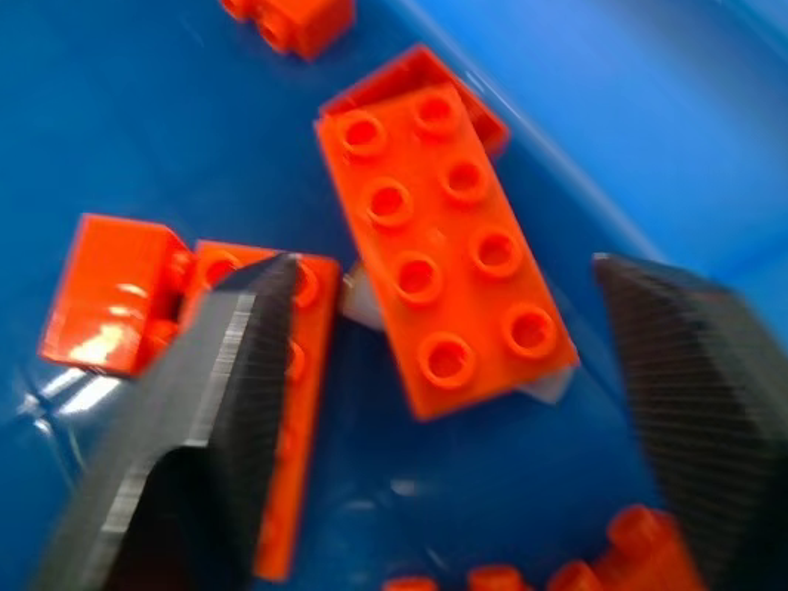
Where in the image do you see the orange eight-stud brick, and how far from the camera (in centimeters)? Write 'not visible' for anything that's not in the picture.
(433, 237), 11 cm
